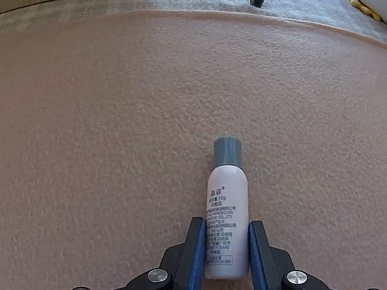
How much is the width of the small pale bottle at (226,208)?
Best guess: 2.0 cm.
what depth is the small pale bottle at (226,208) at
11.7 cm or so.
